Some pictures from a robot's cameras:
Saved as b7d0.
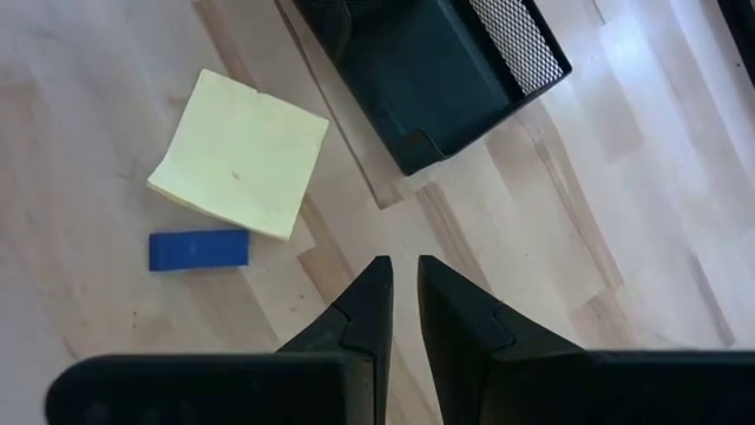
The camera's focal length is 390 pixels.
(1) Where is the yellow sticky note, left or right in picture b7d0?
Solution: Left.
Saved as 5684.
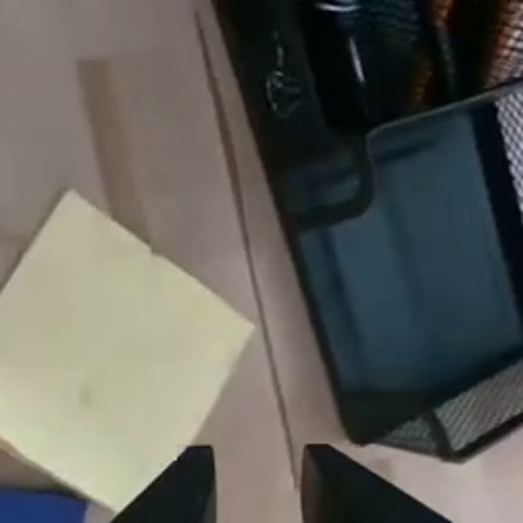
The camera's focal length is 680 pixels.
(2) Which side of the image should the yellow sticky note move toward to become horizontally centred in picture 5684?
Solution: Right.
